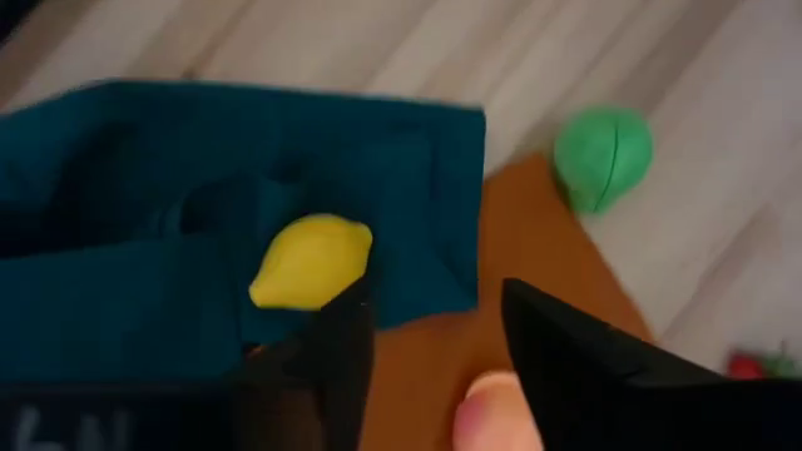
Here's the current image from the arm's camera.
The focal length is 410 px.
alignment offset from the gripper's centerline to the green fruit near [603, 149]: 0.089m to the right, 0.024m up
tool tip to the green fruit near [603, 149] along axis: 0.106m
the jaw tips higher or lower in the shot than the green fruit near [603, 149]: lower
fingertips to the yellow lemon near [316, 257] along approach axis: 0.072m
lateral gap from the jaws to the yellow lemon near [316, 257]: 0.050m to the left
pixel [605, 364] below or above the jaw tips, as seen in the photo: below
